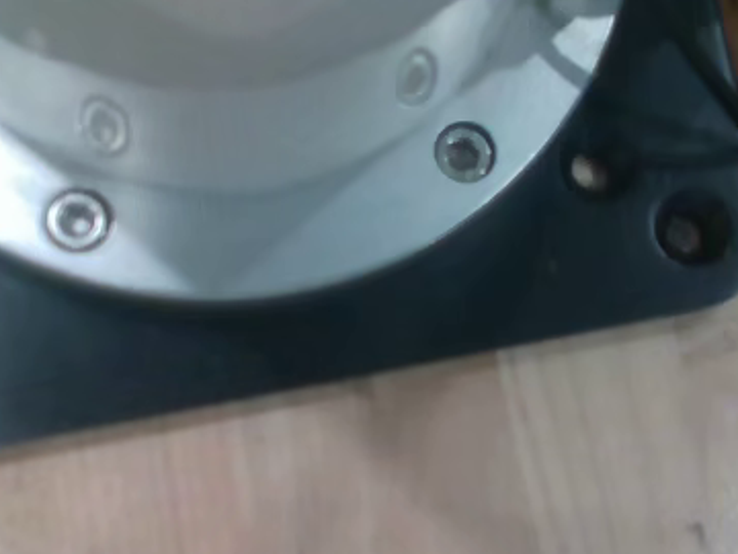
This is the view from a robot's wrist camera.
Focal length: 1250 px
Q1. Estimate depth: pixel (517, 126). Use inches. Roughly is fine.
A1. 7

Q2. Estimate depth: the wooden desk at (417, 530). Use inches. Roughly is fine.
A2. 7

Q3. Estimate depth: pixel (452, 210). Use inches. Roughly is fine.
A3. 7

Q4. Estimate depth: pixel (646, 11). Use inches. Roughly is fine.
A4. 7

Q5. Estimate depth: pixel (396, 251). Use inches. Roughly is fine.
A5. 7

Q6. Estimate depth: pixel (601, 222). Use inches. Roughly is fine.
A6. 7

